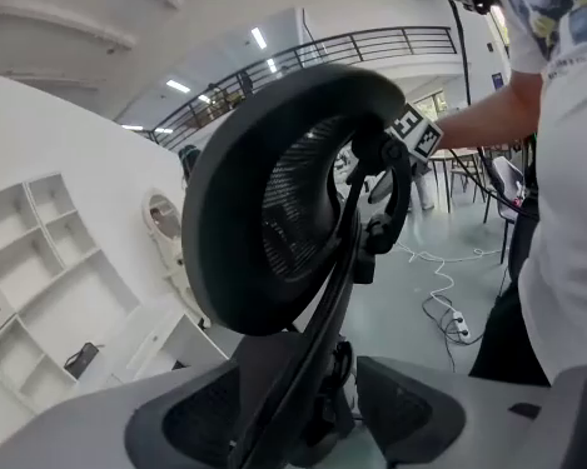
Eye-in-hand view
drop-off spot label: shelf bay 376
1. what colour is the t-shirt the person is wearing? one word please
white
2. How much farther off is the spot at <177, 199> than the spot at <418, 114> in centimeters?
207.2
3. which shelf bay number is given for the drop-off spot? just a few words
shelf bay 376
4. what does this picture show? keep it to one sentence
it's a fisheye view of a room with a black mesh chair part up close, a person standing at the right and white furniture on the left.
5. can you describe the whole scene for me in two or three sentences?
a black mesh office chair part fills the middle of a wide, warped view of a bright room with white walls. a person in a white t-shirt stands at the right, with cables and a power strip on the floor nearby. there's white shelving and an oval mirror on the left, and a railing runs along an upper level.
